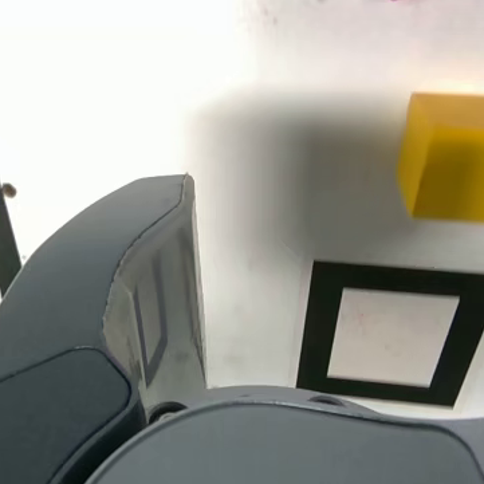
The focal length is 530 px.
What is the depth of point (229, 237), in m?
0.282
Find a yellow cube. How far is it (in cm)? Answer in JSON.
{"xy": [469, 150], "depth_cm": 19.5}
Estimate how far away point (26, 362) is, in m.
0.074
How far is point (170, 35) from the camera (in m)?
0.229
